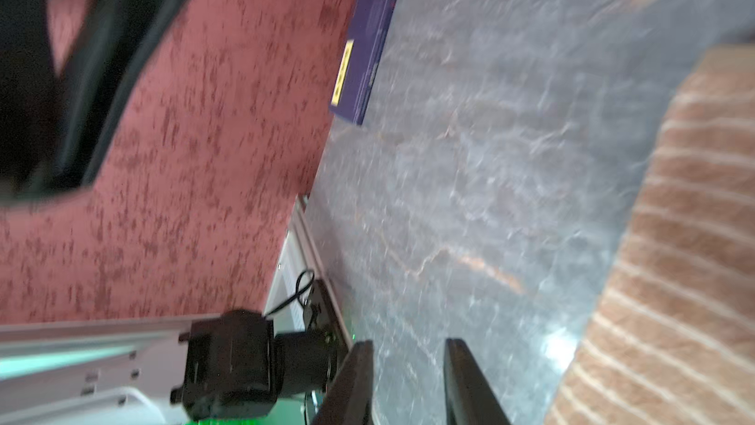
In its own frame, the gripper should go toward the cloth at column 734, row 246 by 115 mm to the right and 20 mm up.
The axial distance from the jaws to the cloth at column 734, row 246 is 27 mm.
